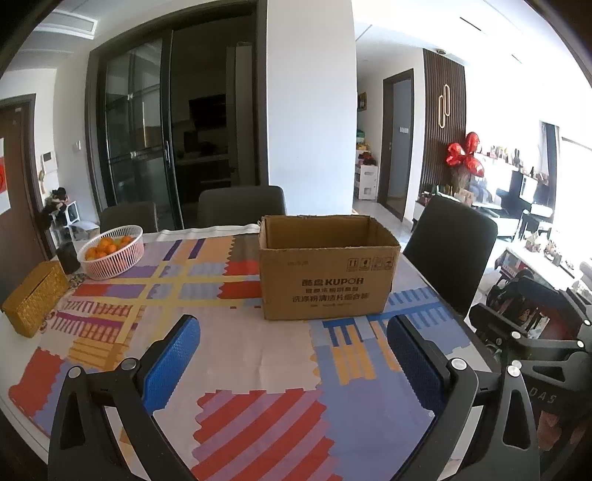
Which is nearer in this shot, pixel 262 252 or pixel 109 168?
pixel 262 252

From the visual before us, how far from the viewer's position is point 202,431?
212 mm

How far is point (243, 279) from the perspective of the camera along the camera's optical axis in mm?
520

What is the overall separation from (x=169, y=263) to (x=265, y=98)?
1.18 metres

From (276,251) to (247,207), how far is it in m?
0.62

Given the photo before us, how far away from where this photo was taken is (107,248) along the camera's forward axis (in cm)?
50.7

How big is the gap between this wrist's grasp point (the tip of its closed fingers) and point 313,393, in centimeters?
22.2

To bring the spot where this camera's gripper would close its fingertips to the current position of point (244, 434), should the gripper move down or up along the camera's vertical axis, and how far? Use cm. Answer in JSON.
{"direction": "down", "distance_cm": 19.9}

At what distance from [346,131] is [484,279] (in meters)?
1.83

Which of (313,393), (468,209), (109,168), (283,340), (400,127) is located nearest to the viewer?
(313,393)

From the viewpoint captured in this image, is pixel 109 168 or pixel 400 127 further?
pixel 400 127

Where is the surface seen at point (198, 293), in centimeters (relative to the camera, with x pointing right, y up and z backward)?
(-21.0, -9.3, -47.1)

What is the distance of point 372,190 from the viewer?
3.57 metres

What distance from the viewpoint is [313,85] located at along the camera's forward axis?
3.823 feet

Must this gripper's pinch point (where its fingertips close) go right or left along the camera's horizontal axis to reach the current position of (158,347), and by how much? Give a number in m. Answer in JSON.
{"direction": "left", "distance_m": 0.057}

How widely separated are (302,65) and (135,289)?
4.913ft

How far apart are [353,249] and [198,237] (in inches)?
22.58

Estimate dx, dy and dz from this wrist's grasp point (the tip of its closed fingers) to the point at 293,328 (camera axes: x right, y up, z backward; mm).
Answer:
(1, -102, -259)

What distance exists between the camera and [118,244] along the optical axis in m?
0.56

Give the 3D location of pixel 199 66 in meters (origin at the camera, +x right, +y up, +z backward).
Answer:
(-0.874, 1.717, -1.451)

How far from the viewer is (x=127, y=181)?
1463 mm

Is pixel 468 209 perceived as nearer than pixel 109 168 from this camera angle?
Yes

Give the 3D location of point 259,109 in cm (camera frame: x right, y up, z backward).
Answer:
(-21.6, 89.5, -122.2)

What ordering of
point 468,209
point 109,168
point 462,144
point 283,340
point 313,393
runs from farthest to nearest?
point 462,144
point 109,168
point 468,209
point 283,340
point 313,393

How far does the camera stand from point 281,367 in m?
0.32

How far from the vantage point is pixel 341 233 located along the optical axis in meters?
0.47

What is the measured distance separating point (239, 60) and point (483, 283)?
107.48 inches
